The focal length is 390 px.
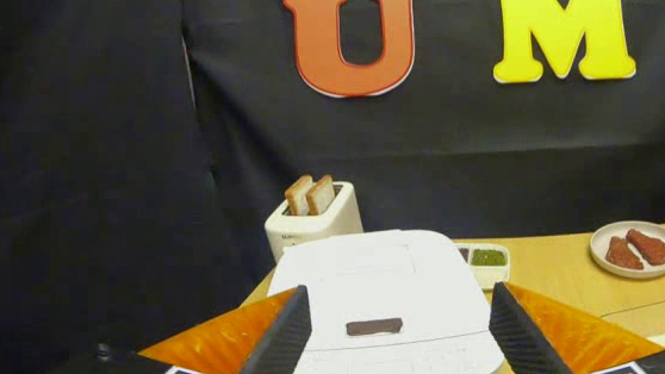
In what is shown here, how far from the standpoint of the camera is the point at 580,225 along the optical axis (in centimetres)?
81.2

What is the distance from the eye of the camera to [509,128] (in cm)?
78.5

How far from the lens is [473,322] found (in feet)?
0.993

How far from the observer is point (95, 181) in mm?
712

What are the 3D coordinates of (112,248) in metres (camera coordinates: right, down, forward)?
(-0.506, 0.175, 0.755)

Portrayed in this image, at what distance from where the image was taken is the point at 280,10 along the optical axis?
0.808 meters

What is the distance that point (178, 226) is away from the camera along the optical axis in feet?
2.938

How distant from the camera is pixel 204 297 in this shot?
0.967 m

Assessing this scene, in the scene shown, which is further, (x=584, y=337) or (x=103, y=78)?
(x=103, y=78)

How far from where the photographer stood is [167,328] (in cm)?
87.2

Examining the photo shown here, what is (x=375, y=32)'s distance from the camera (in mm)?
788

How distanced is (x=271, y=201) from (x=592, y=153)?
0.822 meters

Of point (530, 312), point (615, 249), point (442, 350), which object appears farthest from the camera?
point (615, 249)

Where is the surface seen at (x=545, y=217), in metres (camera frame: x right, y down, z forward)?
(0.518, 0.102, 0.835)

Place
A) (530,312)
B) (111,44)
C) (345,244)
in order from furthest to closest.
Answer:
(111,44) > (345,244) > (530,312)

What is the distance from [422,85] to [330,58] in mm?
224

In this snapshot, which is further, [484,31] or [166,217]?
[166,217]

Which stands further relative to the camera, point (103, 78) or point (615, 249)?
point (103, 78)

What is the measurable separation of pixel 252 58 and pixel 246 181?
0.356 m

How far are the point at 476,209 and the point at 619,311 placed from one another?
1.559 feet

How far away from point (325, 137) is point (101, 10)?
2.089 ft

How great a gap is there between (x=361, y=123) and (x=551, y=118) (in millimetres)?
445

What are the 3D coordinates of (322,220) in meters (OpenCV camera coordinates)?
(-0.018, 0.064, 0.624)
